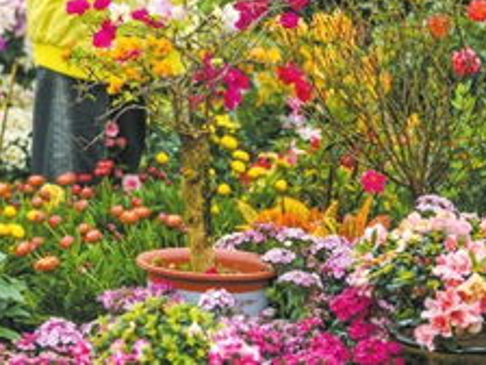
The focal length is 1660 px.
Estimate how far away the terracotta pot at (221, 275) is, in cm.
402.7
